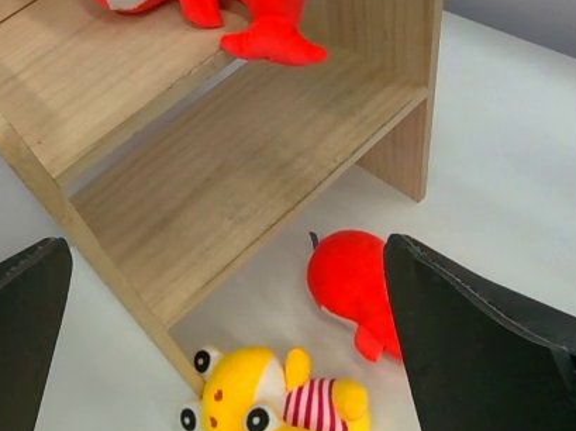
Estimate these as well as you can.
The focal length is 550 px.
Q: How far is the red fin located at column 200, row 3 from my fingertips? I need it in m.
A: About 0.261 m.
